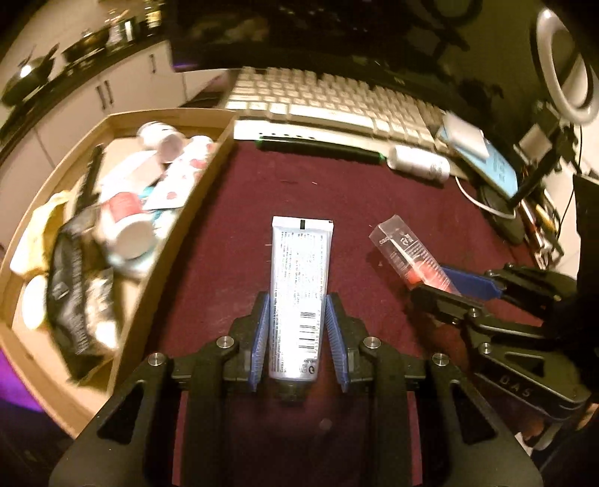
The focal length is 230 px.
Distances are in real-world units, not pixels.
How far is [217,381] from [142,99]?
4.509 feet

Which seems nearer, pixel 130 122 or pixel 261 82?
pixel 130 122

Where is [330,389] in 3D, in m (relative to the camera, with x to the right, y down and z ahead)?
(0.021, 0.091, 0.124)

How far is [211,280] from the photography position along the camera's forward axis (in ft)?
0.499

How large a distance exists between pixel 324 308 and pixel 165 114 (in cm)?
26.2

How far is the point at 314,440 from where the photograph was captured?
10.4cm

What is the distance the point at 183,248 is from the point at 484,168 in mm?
392

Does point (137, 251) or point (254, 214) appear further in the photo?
point (254, 214)

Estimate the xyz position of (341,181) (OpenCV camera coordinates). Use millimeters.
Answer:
(44, -63, 220)

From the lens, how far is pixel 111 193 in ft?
0.377

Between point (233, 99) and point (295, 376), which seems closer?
point (295, 376)

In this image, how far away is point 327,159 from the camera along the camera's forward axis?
0.236 m

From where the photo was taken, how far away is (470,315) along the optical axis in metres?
0.100

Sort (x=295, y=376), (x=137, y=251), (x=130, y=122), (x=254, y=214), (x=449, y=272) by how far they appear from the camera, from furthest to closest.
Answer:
(x=130, y=122) → (x=254, y=214) → (x=449, y=272) → (x=137, y=251) → (x=295, y=376)

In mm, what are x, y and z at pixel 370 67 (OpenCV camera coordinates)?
(111, -268, 259)

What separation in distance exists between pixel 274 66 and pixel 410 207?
0.905 feet

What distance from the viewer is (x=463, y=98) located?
26.5cm

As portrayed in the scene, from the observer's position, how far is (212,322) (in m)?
0.138

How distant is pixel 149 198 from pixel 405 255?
0.196m

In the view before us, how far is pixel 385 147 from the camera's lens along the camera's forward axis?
25.6cm

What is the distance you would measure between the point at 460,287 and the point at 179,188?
8.81 inches

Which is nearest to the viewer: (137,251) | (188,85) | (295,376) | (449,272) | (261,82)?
(295,376)

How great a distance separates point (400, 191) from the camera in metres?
0.227
